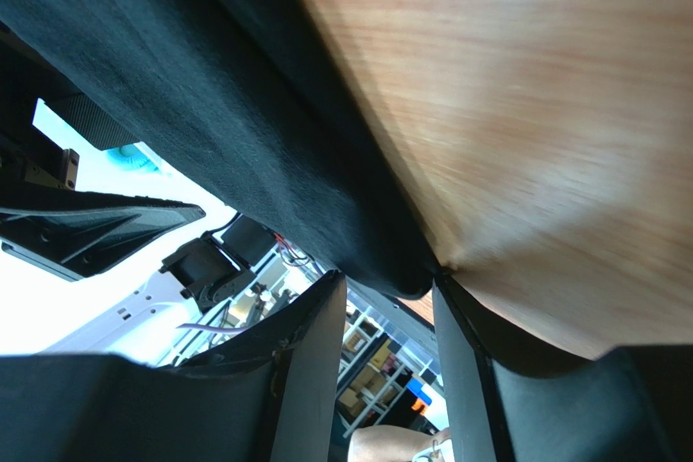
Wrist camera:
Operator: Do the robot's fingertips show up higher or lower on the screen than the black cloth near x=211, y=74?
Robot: Lower.
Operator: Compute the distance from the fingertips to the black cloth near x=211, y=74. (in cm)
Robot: Approximately 9.0 centimetres.
